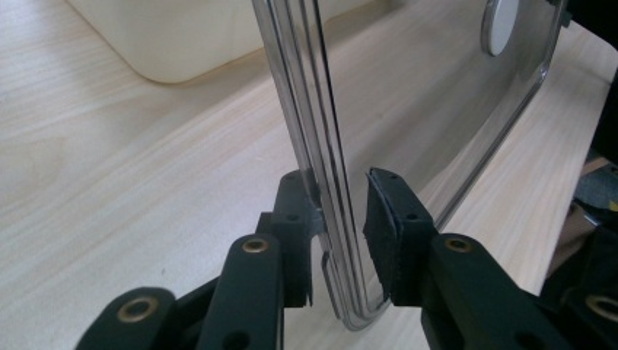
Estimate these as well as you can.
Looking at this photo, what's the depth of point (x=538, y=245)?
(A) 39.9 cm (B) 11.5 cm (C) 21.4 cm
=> (C)
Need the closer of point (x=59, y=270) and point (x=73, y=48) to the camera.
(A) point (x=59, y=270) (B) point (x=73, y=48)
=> (A)
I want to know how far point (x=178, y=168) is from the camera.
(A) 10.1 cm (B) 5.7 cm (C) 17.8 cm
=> (C)
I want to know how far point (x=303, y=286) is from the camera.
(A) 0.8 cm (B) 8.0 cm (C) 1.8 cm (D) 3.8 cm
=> (B)
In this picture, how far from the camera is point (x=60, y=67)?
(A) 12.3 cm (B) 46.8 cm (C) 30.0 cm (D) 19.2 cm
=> (D)
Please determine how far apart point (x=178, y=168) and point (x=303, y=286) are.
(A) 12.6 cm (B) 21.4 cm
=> (A)
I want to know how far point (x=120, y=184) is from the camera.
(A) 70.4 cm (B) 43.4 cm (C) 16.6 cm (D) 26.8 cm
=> (C)
